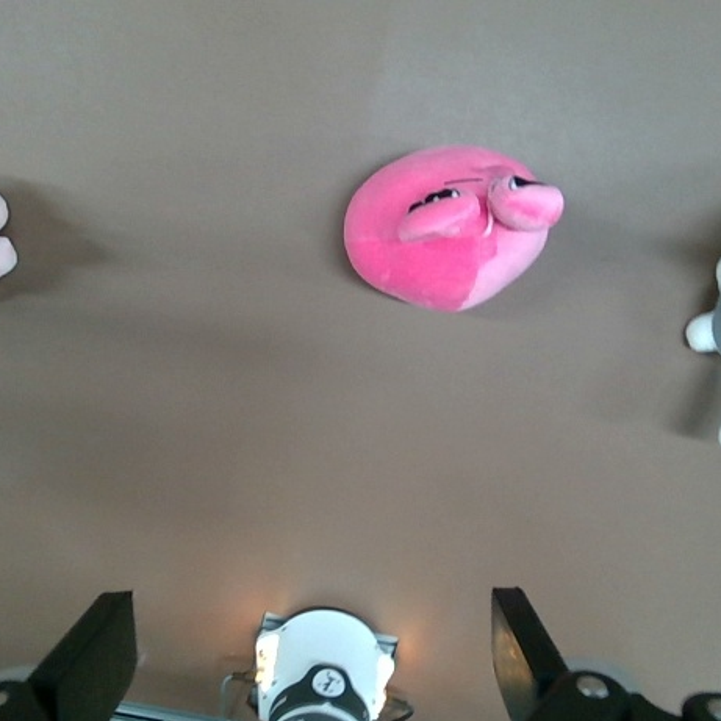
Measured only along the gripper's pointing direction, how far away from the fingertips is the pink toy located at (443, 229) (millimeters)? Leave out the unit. 300
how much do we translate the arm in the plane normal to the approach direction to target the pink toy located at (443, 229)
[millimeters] right by 80, up by 136
